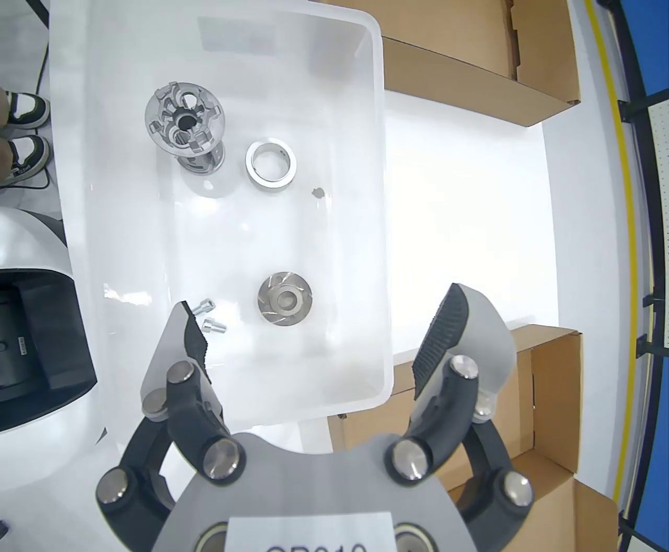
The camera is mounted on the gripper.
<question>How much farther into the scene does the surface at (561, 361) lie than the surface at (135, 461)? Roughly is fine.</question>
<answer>9 inches</answer>
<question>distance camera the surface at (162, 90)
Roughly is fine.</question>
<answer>7 inches</answer>
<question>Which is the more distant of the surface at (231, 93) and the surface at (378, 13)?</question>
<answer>The surface at (378, 13)</answer>
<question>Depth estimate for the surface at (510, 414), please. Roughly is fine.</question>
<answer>13 inches</answer>
